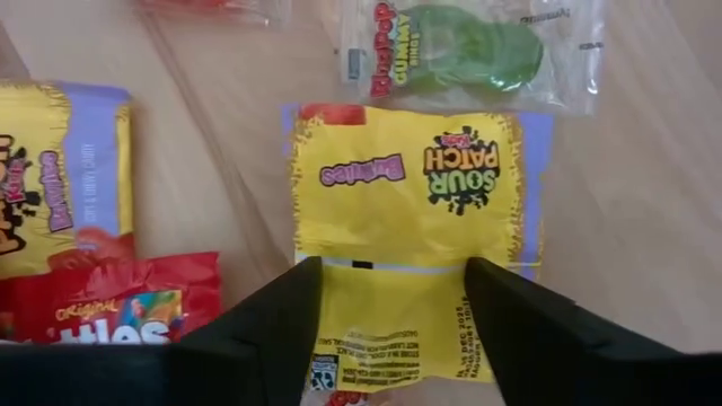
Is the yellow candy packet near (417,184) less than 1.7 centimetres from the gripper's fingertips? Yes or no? no
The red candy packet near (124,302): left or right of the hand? left
